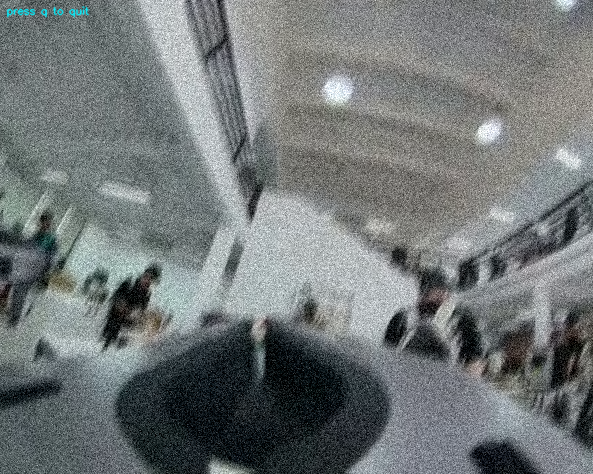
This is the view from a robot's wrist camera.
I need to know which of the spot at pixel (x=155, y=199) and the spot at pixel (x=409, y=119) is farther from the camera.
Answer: the spot at pixel (x=409, y=119)
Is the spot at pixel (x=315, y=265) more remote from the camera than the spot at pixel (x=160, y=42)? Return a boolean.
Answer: true
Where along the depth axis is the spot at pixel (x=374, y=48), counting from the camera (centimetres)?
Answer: 375 cm
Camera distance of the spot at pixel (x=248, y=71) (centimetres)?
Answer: 320 cm
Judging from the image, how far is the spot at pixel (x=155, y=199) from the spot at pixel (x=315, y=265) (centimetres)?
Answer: 339 cm
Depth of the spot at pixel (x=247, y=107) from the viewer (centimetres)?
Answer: 361 cm
